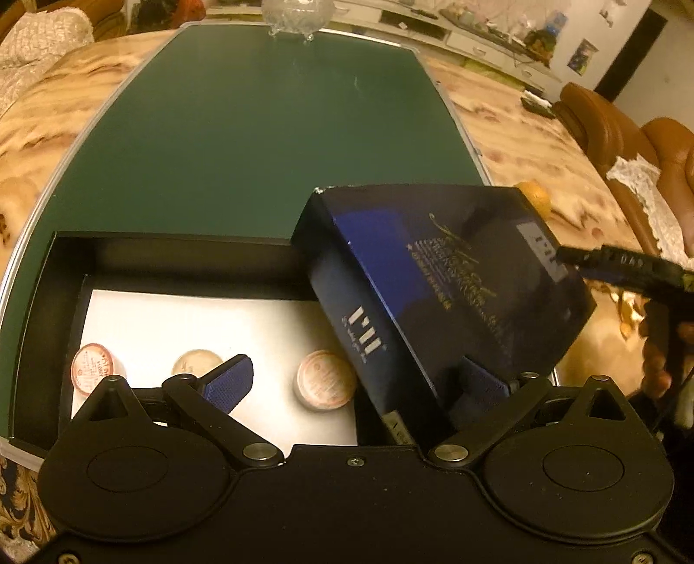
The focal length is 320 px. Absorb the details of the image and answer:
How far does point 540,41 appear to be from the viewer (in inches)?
64.35

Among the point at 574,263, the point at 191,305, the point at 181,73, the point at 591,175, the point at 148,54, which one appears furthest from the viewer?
the point at 591,175

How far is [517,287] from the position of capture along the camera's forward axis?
0.649 feet

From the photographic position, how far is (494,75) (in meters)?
1.75

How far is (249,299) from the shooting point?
0.24 metres

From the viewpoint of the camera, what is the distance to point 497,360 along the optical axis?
0.16m

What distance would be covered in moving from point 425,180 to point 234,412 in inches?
12.50

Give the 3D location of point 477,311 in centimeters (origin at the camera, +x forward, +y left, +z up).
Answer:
(16.9, -6.7, -1.8)

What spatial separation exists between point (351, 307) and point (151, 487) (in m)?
0.12

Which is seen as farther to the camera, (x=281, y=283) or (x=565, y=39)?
(x=565, y=39)

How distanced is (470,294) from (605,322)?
35.3cm

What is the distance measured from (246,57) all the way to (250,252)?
1.459 ft

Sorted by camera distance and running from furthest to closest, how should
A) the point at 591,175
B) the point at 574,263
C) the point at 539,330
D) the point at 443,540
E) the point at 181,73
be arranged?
the point at 591,175 → the point at 181,73 → the point at 574,263 → the point at 539,330 → the point at 443,540

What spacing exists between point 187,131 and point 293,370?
11.84 inches

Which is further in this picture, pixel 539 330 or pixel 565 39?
pixel 565 39

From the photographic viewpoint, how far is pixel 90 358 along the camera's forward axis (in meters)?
0.16

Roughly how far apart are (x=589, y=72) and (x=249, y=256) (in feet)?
10.43

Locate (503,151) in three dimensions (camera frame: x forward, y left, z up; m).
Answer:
(0.500, -0.262, 0.226)

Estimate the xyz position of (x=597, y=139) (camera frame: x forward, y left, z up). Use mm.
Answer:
(1036, -1075, 617)

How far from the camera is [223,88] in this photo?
378 millimetres

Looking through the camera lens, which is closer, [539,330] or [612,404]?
[612,404]

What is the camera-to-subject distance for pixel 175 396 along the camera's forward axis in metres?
0.08

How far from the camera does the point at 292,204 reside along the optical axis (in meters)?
0.30
